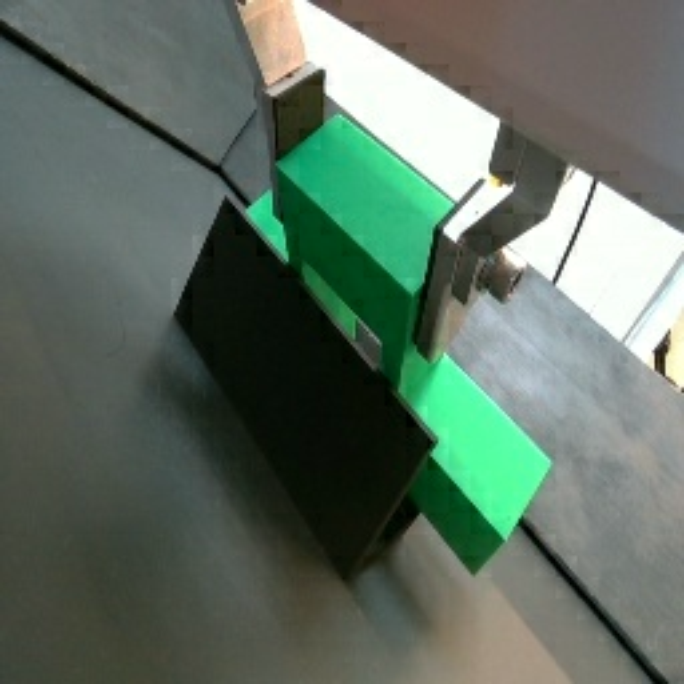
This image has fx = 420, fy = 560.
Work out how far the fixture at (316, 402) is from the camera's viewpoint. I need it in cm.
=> Around 15.3 centimeters.
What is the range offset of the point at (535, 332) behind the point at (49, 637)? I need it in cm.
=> Approximately 33.6 centimeters.
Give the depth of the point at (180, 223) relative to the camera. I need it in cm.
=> That's 29.2 centimeters.
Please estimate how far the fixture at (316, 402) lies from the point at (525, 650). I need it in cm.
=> Roughly 13.8 centimeters.
